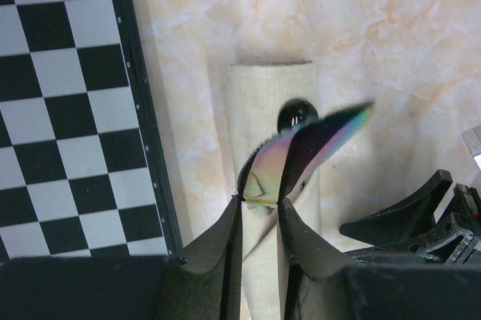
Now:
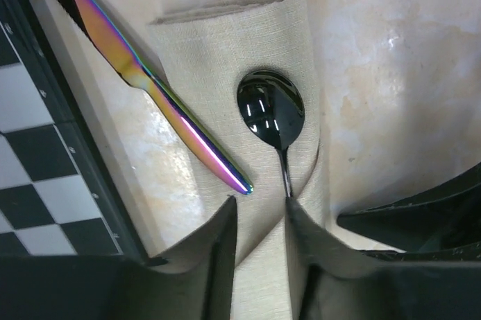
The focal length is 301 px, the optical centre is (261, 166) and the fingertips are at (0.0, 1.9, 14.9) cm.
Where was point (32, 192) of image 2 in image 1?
[106, 181]
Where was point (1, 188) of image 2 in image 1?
[82, 177]
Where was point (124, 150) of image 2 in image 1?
[176, 155]
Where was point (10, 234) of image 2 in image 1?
[75, 219]
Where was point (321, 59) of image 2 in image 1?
[315, 98]
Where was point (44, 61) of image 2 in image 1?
[146, 85]
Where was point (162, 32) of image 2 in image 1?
[234, 72]
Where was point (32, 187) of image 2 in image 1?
[108, 177]
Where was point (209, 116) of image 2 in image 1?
[253, 133]
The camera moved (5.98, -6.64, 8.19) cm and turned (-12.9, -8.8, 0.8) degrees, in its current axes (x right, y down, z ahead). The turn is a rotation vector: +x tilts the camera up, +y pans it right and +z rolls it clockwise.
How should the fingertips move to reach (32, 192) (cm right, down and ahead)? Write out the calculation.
Same point in image 1: (106, 181)
Lens distortion: small
With the camera's turn undone = (106, 181) rotated by (12.9, 8.8, -0.8) degrees = (159, 116)
Shift in x = 159 - 32 = 127 px
Pixels from centre = 159 - 261 = -102 px
Depth = (focal length × move right - pixels from centre × move ahead) / shift = (301 × 5.98 - (-102) × 8.19) / 127 = (1799.98 - (-835.38)) / 127 = 2635.36 / 127 = 20.8 cm
Right of the camera ≈ -16.1 cm
Down from the camera ≈ 1.9 cm
From the fingertips = (right, down, depth) - fingertips = (-16.1, 1.9, 20.8) - (0.0, 1.9, 14.9) = (-16.1, 0.0, 5.9) cm
Between the fingers? no
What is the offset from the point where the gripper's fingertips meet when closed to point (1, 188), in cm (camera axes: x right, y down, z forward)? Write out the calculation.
Same point in image 1: (82, 177)
Lens distortion: small
With the camera's turn undone = (82, 177) rotated by (12.9, 8.8, -0.8) degrees = (137, 112)
Shift in x = 137 - 1 = 136 px
Pixels from centre = 137 - 261 = -124 px
Depth = (focal length × move right - pixels from centre × move ahead) / shift = (301 × 5.98 - (-124) × 8.19) / 136 = (1799.98 - (-1015.56)) / 136 = 2815.54 / 136 = 20.7 cm
Right of the camera ≈ -18.2 cm
Down from the camera ≈ 1.5 cm
From the fingertips = (right, down, depth) - fingertips = (-18.2, 1.5, 20.7) - (0.0, 1.9, 14.9) = (-18.2, -0.4, 5.8) cm
Between the fingers? no
